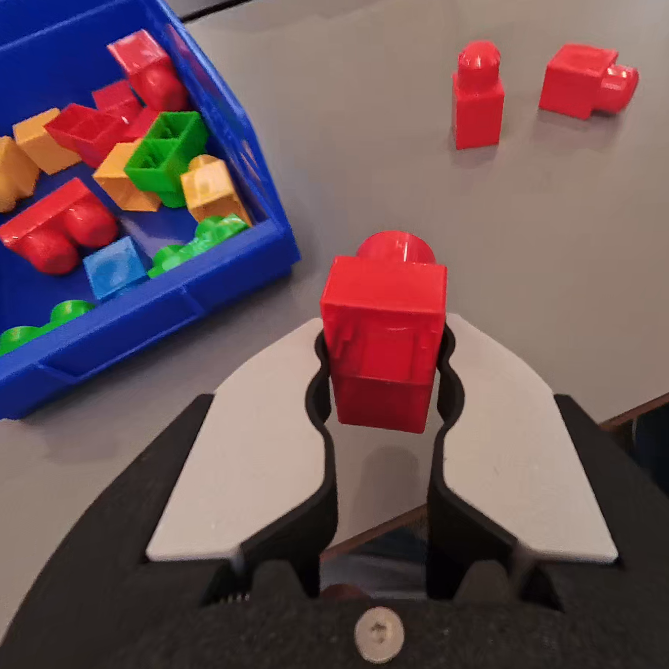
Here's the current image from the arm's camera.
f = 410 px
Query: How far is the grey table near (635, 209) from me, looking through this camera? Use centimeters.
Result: 23.3 cm
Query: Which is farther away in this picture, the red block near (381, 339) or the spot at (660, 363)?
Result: the spot at (660, 363)
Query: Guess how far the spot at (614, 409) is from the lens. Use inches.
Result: 7.1 in
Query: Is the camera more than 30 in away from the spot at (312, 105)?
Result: no
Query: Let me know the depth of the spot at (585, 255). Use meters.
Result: 0.226 m
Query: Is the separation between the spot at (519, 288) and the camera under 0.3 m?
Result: yes
